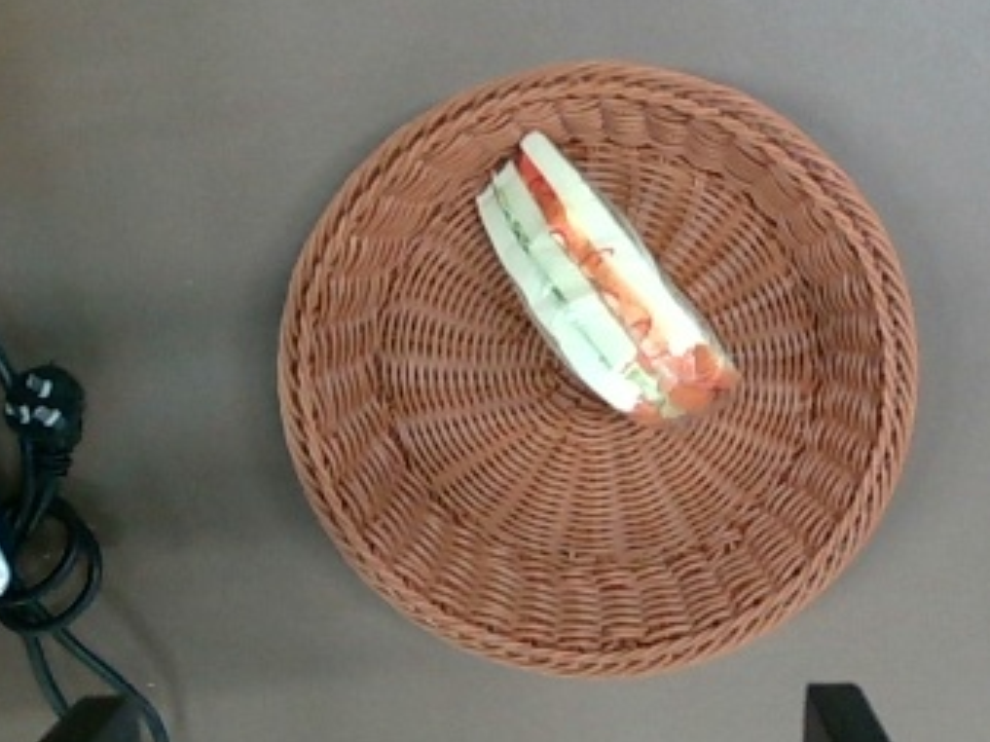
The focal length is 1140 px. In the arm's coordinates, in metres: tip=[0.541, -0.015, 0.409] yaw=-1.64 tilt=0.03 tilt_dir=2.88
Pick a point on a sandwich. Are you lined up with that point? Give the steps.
Sandwich: at (605, 281)
Where the gripper would land: (592, 303)
Error right in the image ≈ 0.006 m
Error up in the image ≈ 0.008 m
Image right, in the arm's axes = (cos(yaw), sin(yaw)) = (cos(-1.64), sin(-1.64)) = (-0.069, -0.998)
Image up, in the arm's axes = (-sin(yaw), cos(yaw)) = (0.998, -0.069)
Move = error right × image right + error up × image up = 0.006 × (-0.069, -0.998) + 0.008 × (0.998, -0.069) = (0.008, -0.007) m
Target = tip + move = (0.541, -0.015) + (0.008, -0.007) = (0.549, -0.022) m
Length of the move = √(0.008² + (-0.007)²) = 0.011 m
Lined up (within 0.02 m)? 0.011 < 0.02, so yes
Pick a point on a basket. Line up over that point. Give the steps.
Basket: at (556, 574)
Where the gripper would land: (592, 303)
Error right in the image ≈ -0.023 m
Error up in the image ≈ -0.158 m
Image right, in the arm's axes = (cos(yaw), sin(yaw)) = (cos(-1.64), sin(-1.64)) = (-0.069, -0.998)
Image up, in the arm's axes = (-sin(yaw), cos(yaw)) = (0.998, -0.069)
Move = error right × image right + error up × image up = -0.023 × (-0.069, -0.998) + (-0.158) × (0.998, -0.069) = (-0.156, 0.034) m
Target = tip + move = (0.541, -0.015) + (-0.156, 0.034) = (0.385, 0.019) m
Length of the move = √((-0.156)² + 0.034²) = 0.160 m
Already lined up (within 0.02 m)? 0.160 ≥ 0.02, so no
